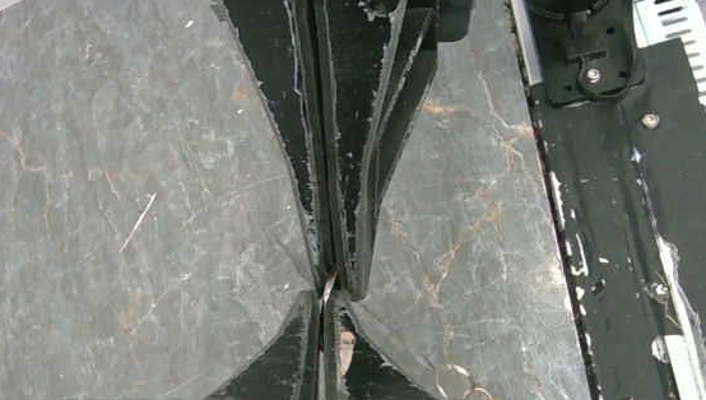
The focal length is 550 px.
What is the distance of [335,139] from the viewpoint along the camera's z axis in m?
0.126

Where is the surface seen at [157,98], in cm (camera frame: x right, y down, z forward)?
(-21.6, -11.1, 60.5)

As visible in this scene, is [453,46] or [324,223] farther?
[453,46]

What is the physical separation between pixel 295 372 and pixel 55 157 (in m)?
0.645

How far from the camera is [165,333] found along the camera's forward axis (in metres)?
0.506

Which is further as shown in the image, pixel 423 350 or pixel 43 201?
pixel 43 201

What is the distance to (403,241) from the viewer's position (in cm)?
45.6

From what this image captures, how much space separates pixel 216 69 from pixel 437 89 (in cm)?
24.3

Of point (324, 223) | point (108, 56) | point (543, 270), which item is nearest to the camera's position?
point (324, 223)

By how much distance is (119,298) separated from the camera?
0.537 metres

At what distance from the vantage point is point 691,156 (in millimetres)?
401

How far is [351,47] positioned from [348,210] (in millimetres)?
39

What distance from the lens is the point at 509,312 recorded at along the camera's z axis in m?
0.411

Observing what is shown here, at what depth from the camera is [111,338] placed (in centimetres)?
52.5

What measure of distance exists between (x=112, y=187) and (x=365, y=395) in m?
0.573

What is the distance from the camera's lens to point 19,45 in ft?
2.382

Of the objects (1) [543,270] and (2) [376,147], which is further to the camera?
(1) [543,270]

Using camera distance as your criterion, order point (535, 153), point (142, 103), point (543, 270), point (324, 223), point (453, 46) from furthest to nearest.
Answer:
point (142, 103), point (453, 46), point (535, 153), point (543, 270), point (324, 223)

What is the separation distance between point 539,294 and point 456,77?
199 millimetres

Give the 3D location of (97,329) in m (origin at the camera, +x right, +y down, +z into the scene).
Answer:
(-0.257, 0.130, 0.534)

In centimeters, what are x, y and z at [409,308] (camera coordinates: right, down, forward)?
(4.5, 8.7, 43.7)

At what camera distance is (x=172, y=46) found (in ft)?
2.037
